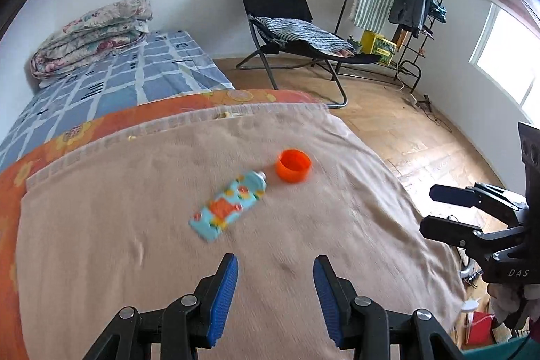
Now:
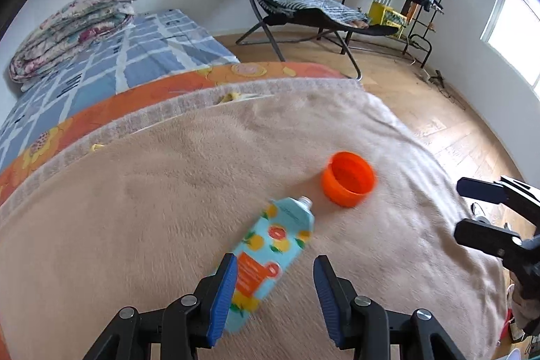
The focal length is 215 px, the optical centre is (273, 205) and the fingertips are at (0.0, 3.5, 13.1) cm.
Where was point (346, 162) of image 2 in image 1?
[292, 155]
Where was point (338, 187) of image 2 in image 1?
[285, 170]
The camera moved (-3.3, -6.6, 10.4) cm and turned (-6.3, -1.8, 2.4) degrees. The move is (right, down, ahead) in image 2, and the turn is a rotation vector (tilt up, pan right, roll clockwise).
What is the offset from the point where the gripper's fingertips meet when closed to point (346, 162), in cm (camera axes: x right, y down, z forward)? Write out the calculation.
Match in image 1: (292, 155)
Lens distortion: too large to triangulate
Depth by eye ~ 18.6 cm
Right of the camera ~ 6.7 cm
Down from the camera ~ -4.0 cm
Offset = (right, down, depth) - fingertips = (6.7, -4.0, 18.6) - (0.0, 3.5, 13.1) = (6.7, -7.5, 5.5) cm
Would closing now pinch that exact spot? no
